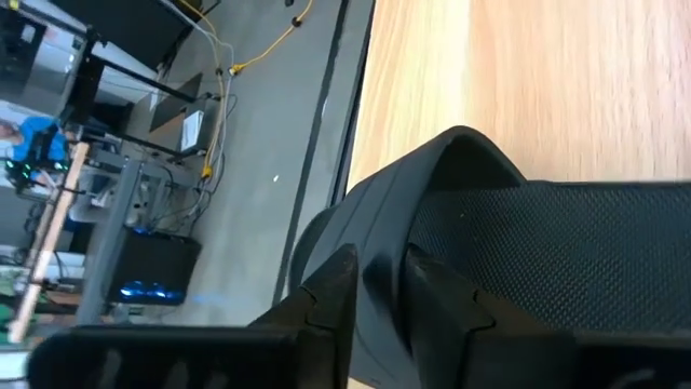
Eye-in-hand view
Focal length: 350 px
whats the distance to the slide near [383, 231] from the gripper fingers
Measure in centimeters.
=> 1.1 centimeters, roughly.
